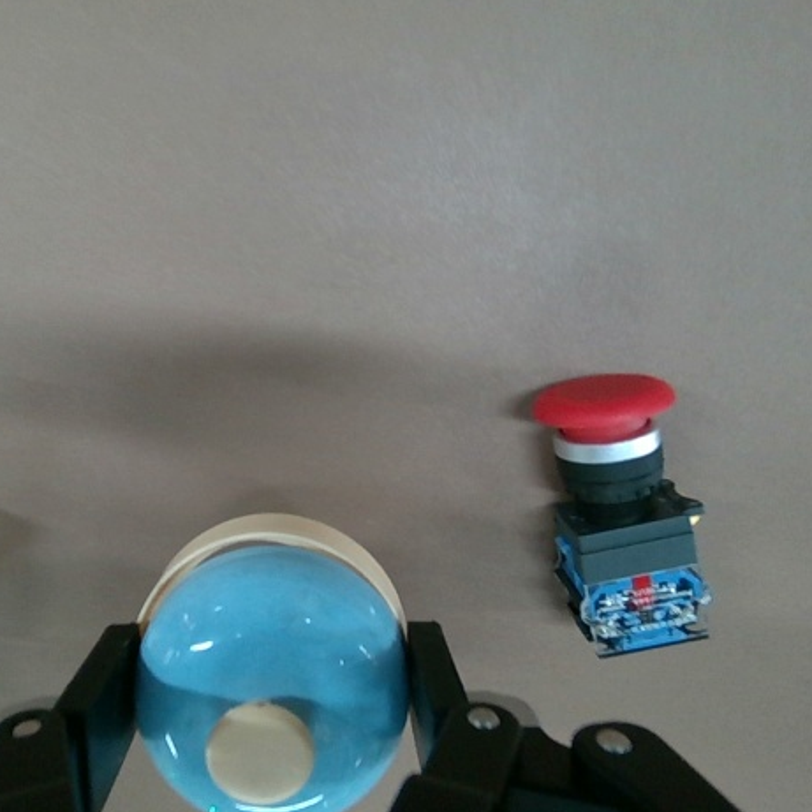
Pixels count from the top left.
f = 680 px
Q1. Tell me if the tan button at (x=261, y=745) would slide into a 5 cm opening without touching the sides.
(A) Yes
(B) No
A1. A

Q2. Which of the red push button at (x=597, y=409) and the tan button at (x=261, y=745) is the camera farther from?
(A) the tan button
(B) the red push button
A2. B

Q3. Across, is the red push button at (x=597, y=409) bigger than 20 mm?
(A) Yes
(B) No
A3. A

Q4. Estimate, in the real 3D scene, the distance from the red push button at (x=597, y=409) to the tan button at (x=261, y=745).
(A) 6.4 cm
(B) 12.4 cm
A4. B

